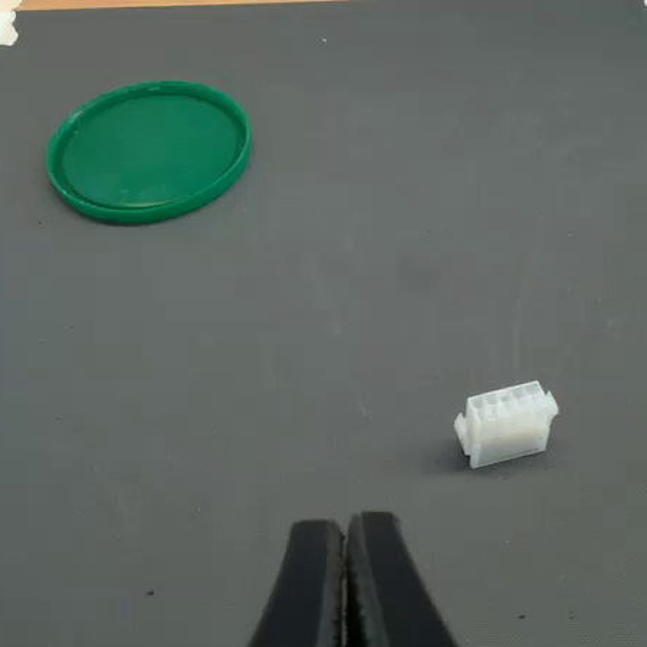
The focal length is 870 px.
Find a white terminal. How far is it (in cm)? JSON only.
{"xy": [506, 423], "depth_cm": 26.2}
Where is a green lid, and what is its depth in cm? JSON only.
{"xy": [151, 150], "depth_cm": 38.3}
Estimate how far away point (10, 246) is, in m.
0.356
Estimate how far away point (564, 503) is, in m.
0.266
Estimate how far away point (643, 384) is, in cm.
29.0
